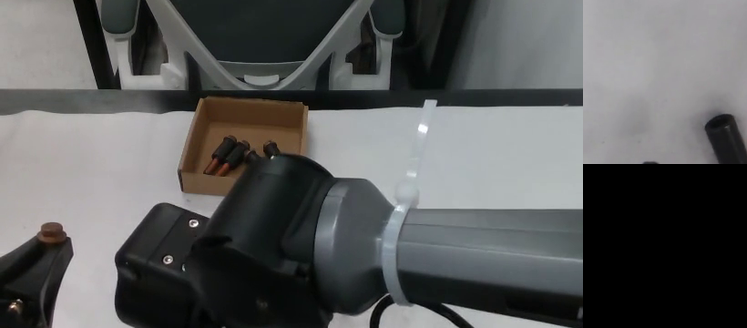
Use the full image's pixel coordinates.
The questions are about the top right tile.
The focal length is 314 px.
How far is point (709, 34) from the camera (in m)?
0.169
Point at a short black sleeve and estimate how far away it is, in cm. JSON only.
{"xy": [729, 145], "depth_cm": 16.4}
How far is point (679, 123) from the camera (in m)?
0.188
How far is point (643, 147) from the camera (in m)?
0.193
